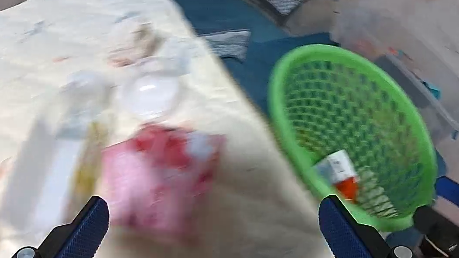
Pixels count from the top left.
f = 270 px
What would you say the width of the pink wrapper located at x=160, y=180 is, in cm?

~7.5 cm

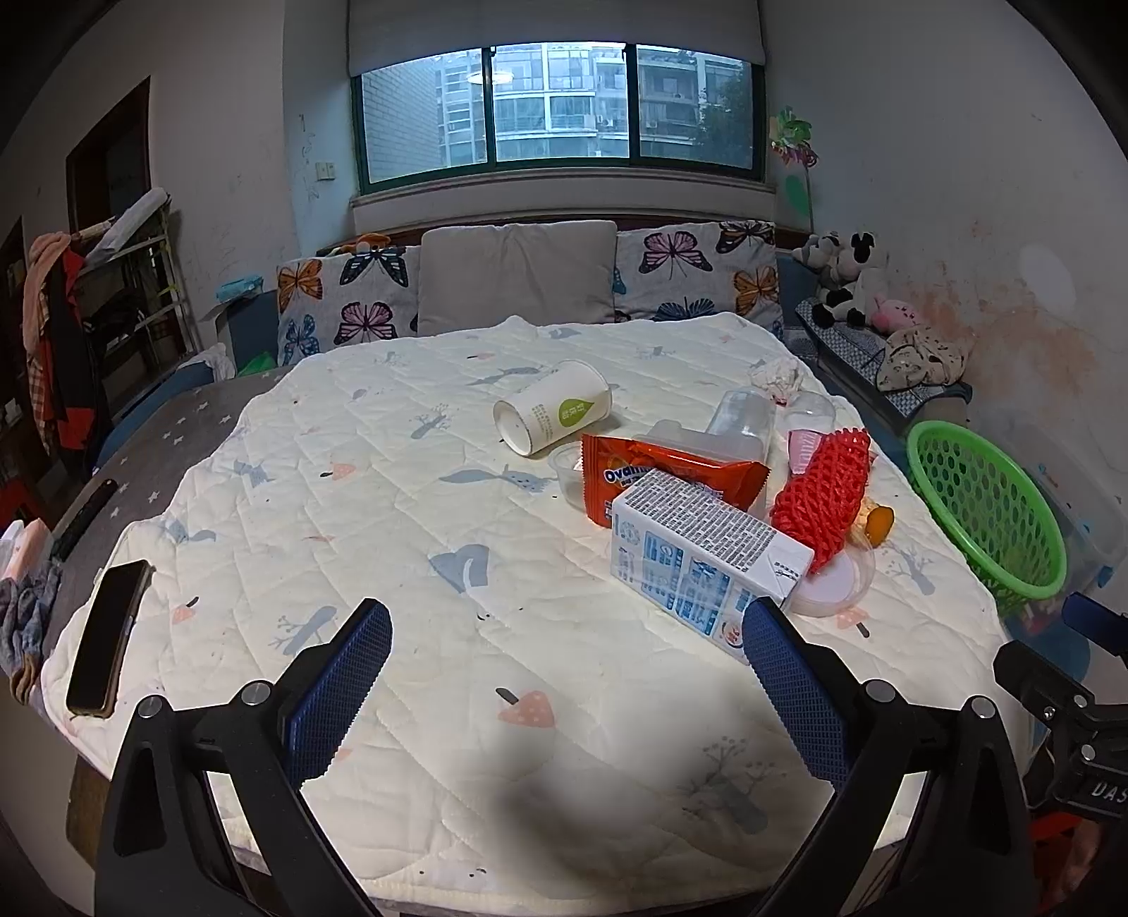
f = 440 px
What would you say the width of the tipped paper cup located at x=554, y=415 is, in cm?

~5.4 cm

